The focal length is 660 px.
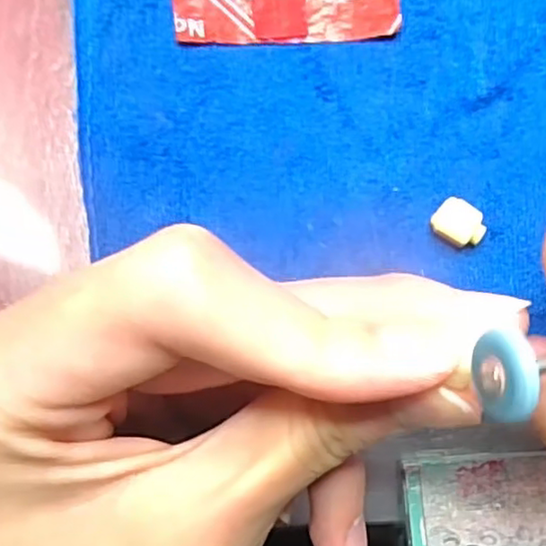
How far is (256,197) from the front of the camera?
0.619ft

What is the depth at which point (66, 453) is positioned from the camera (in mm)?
113

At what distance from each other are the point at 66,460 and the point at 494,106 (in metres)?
0.14

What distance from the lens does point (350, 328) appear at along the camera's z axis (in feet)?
0.34

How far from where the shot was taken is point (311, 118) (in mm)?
189

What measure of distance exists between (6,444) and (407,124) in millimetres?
130

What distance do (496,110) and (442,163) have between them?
0.02 m

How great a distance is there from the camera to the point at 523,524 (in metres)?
0.16

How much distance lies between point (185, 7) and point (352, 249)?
7.5 centimetres

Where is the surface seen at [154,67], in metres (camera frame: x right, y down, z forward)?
(-0.028, -0.051, 0.196)

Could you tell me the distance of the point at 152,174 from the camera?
7.56 inches

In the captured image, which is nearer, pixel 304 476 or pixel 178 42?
pixel 304 476

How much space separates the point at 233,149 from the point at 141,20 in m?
0.04

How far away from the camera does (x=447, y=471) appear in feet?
0.54

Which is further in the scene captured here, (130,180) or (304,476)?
(130,180)

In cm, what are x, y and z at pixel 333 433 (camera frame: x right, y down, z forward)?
(1.1, 2.9, 11.6)

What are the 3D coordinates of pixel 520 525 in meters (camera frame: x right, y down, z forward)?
(0.065, 0.067, 0.157)

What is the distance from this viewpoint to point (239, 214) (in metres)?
0.19

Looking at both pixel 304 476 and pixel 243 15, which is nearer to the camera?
pixel 304 476

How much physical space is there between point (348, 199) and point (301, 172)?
1.4 cm

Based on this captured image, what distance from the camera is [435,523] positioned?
0.16 m
